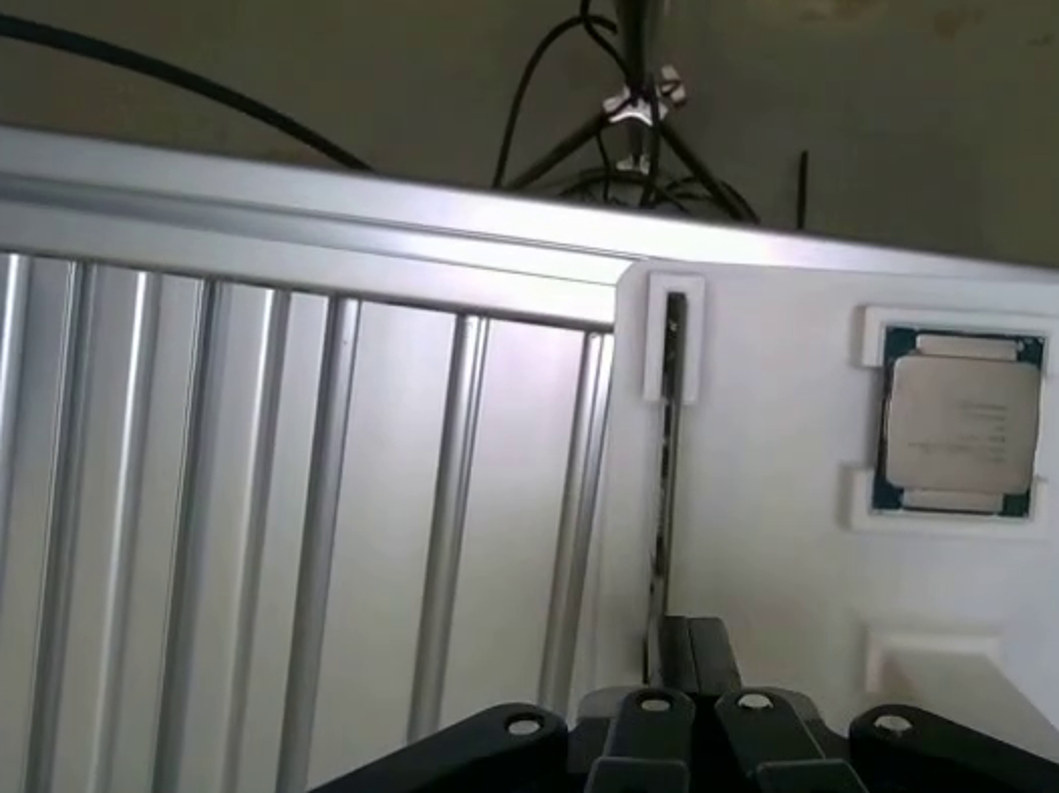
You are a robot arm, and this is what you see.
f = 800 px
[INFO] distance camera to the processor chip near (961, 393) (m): 0.221
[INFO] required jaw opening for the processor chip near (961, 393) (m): 0.043
